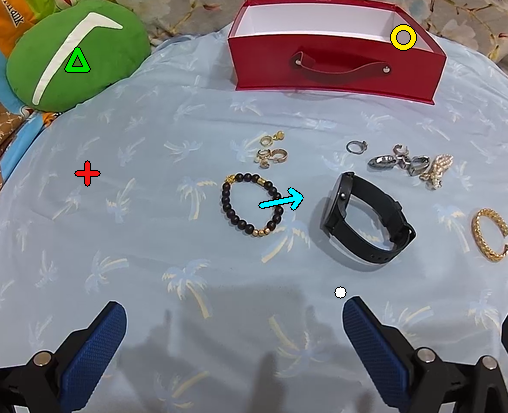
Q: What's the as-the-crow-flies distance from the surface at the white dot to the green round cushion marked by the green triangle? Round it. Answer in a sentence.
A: A straight line from the surface at the white dot to the green round cushion marked by the green triangle would be 65 cm long.
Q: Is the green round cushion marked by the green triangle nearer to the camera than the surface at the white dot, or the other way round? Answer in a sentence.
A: Checking the surface at the white dot against the green round cushion marked by the green triangle, the one with less depth is the surface at the white dot.
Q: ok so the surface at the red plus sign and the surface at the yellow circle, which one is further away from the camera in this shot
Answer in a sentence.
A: Measured from the camera, the farther of the surface at the red plus sign and the surface at the yellow circle is the surface at the yellow circle.
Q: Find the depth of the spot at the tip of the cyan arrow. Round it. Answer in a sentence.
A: The distance between the lens and the spot at the tip of the cyan arrow is 25 cm.
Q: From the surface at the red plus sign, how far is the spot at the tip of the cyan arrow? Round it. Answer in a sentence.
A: A straight line from the surface at the red plus sign to the spot at the tip of the cyan arrow would be 28 cm long.
